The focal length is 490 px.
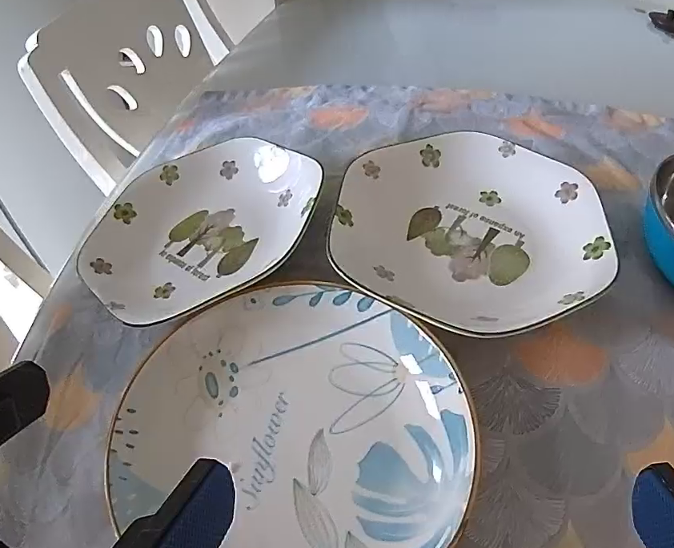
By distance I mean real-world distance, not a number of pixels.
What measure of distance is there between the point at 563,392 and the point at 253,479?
0.597 ft

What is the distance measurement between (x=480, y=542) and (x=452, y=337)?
124 mm

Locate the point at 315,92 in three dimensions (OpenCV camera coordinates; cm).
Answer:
(-2.9, -20.1, 52.5)

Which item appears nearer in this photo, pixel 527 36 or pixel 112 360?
pixel 112 360

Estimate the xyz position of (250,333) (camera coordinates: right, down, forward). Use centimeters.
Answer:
(-5.4, 3.6, 30.1)

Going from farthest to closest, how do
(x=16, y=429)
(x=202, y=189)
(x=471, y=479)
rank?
1. (x=202, y=189)
2. (x=471, y=479)
3. (x=16, y=429)

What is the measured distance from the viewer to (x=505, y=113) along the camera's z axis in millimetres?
456

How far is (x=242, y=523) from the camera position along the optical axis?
23.1cm

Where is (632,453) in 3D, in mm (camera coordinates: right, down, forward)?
(160, 97, 222)

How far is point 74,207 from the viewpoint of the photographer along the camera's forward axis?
1096mm

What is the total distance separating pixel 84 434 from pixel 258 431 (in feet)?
0.415

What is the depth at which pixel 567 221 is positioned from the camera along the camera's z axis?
32.3cm

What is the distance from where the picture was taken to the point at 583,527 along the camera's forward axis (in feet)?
0.665

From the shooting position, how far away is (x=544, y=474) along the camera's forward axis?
226 mm

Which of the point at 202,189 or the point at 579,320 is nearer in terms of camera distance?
the point at 579,320

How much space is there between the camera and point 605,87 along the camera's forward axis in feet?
1.611

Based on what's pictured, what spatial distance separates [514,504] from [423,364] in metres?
0.090

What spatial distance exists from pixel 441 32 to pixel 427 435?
1.887ft

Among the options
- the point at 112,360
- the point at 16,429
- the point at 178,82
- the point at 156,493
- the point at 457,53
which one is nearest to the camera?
the point at 16,429

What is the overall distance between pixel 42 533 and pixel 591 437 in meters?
0.340

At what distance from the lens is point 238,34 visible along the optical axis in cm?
84.5

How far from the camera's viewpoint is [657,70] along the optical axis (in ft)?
1.721

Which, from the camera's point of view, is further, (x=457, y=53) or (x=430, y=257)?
(x=457, y=53)
